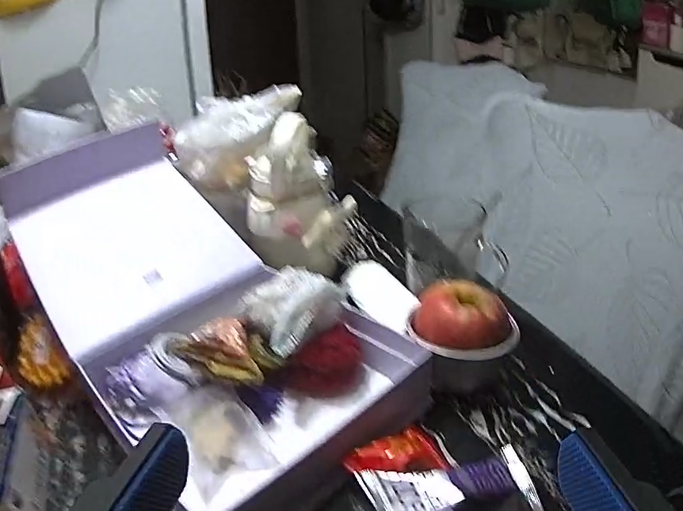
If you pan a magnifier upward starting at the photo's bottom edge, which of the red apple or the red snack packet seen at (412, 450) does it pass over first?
The red snack packet.
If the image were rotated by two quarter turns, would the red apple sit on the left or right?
Left.
